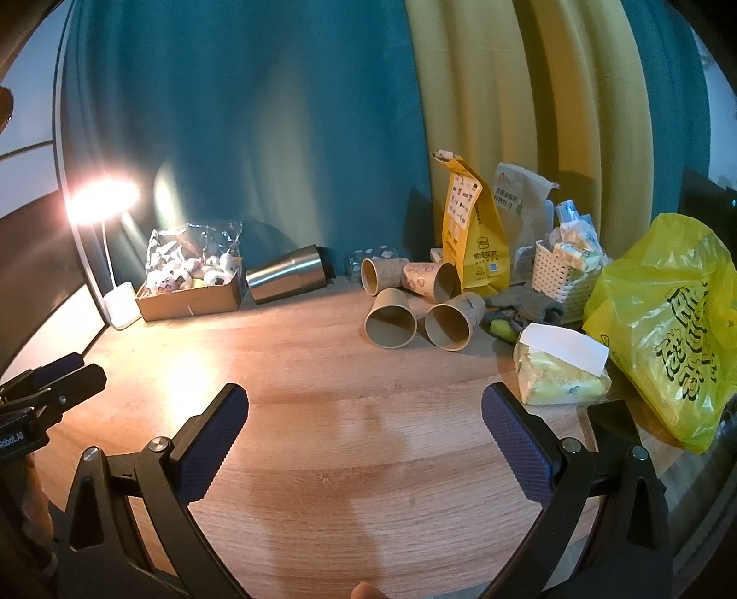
From this vantage point, how far off is the point at column 606, row 337, in meters?

0.252 m

Looking at this photo, is the point at column 384, row 60 or the point at column 140, row 305 farther from where the picture was taken?

the point at column 140, row 305

Ranking the point at column 450, row 199 and the point at column 437, row 490 by distance from the camera, which comes out farther?

the point at column 450, row 199

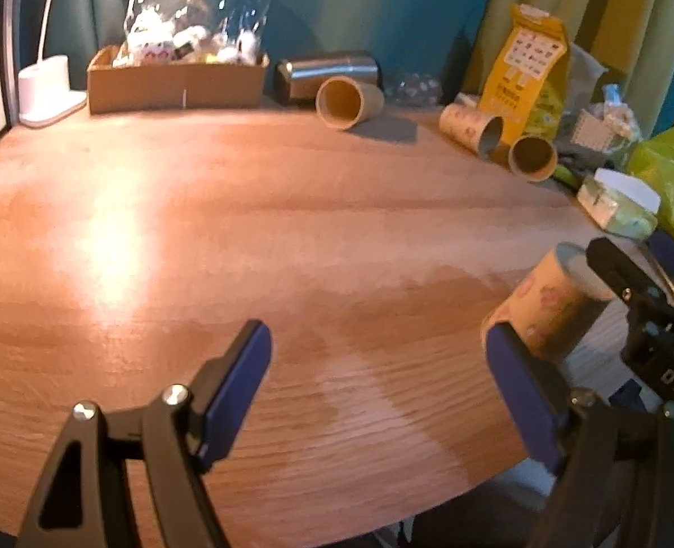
From this vantage point, how far off is the point at column 314, row 398, in meters?

0.180 m

Looking at this photo, is the point at column 595, row 8 or the point at column 399, row 322 farther from where the picture was taken?

the point at column 595, row 8

Ranking the point at column 438, row 89 and the point at column 473, row 373 by distance from the camera, which comes out farther?

the point at column 438, row 89

